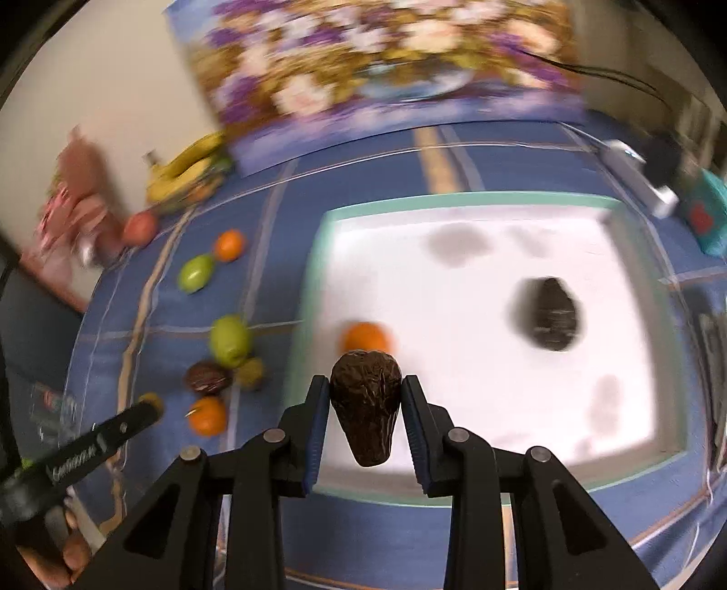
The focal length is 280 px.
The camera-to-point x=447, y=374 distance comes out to 7.2 inches.
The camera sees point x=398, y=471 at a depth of 6.3 inches.
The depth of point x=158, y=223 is 17.8 inches.
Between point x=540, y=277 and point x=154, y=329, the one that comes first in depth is point x=540, y=277.
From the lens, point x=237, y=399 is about 8.7 inches away.
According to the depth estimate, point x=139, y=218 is 16.2 inches from the camera.
